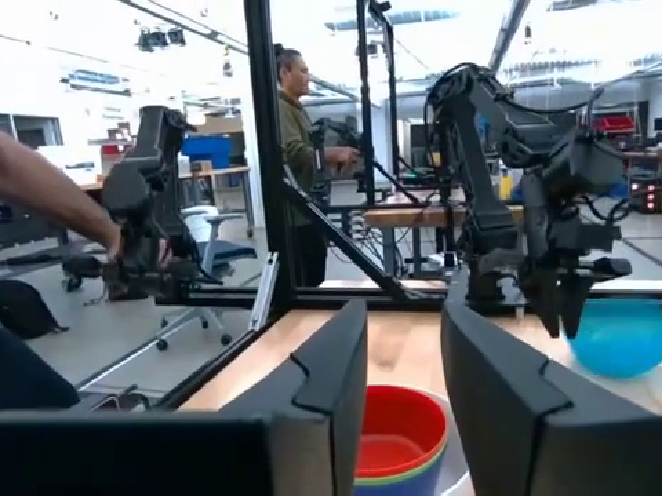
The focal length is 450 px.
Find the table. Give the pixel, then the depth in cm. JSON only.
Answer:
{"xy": [410, 218], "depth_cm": 192.8}

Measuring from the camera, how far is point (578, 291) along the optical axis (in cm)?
50.2

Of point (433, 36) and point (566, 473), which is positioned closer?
point (566, 473)

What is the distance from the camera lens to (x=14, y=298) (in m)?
3.13

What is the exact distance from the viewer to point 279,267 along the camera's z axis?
0.81 metres

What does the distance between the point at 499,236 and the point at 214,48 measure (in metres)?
5.33

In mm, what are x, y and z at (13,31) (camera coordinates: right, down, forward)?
(-2987, -2049, 4437)

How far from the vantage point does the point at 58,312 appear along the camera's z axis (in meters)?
3.63

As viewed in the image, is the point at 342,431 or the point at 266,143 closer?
the point at 342,431

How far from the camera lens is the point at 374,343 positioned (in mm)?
638

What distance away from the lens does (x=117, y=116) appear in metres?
5.25

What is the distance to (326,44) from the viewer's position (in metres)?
4.82

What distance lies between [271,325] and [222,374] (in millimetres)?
161

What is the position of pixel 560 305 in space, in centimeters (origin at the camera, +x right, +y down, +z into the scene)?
(27.2, 6.8, 50.8)

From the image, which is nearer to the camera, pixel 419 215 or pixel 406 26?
pixel 419 215

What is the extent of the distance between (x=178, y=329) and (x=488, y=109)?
277.6 centimetres

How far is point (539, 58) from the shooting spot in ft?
16.34

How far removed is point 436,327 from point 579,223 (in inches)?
10.34

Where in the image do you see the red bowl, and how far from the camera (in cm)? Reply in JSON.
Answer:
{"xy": [393, 422], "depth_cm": 37.0}
